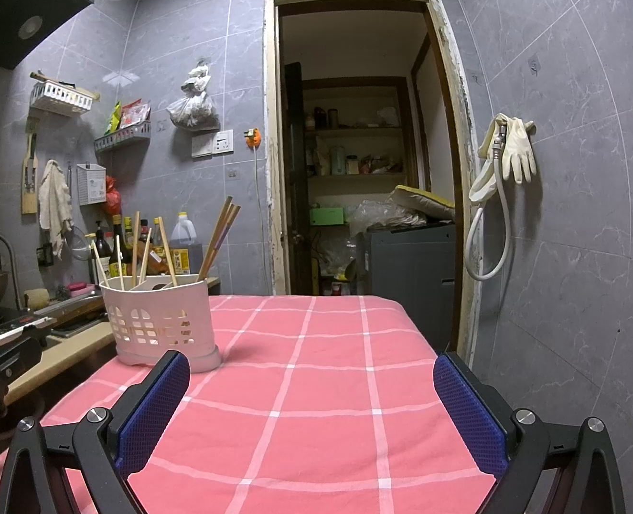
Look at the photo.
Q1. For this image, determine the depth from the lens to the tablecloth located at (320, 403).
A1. Depth: 29.4 cm.

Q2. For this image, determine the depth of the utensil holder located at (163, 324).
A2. Depth: 35.2 cm.

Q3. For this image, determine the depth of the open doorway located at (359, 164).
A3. Depth: 224.2 cm.

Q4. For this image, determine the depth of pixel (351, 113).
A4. Depth: 219.6 cm.

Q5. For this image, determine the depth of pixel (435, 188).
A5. Depth: 185.7 cm.

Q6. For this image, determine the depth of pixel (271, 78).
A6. Depth: 96.3 cm.

